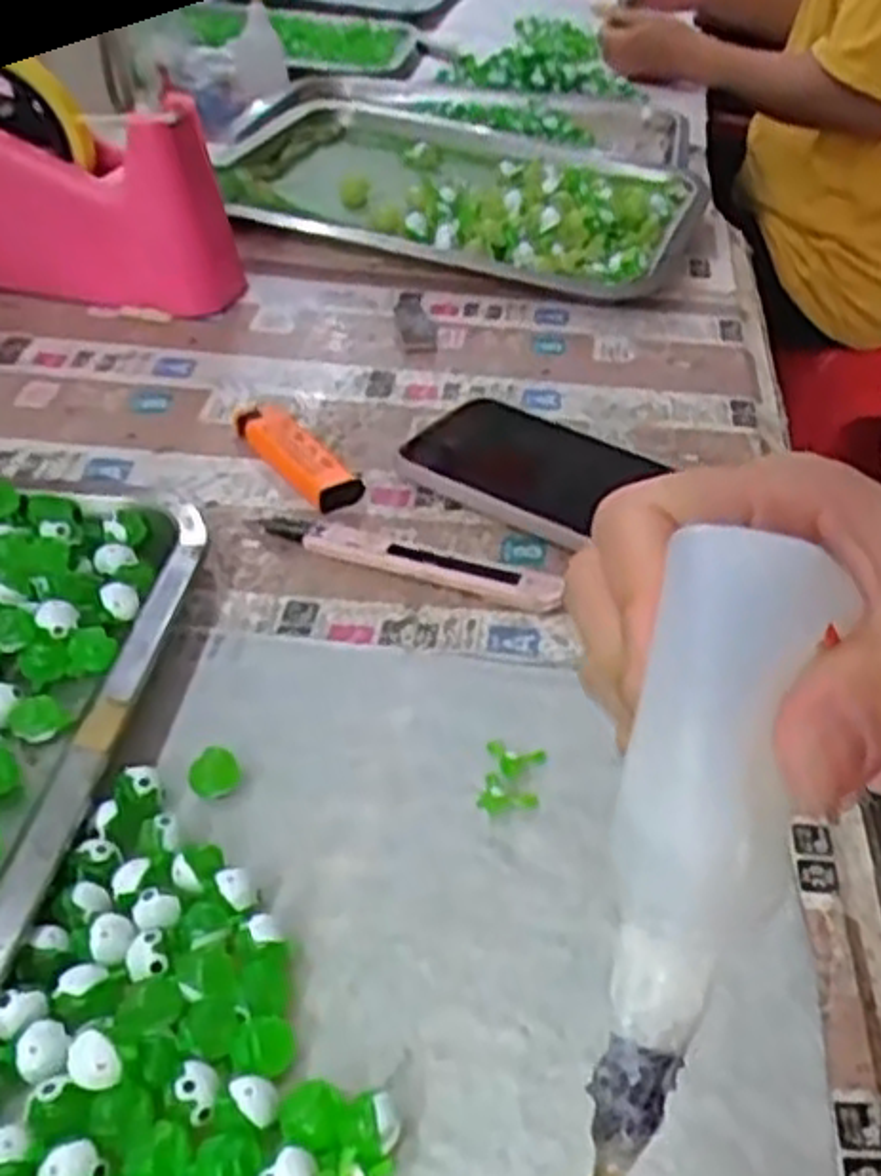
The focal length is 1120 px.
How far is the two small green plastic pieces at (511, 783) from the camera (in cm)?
37.8
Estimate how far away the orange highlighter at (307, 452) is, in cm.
51.1
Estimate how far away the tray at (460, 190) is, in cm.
74.5
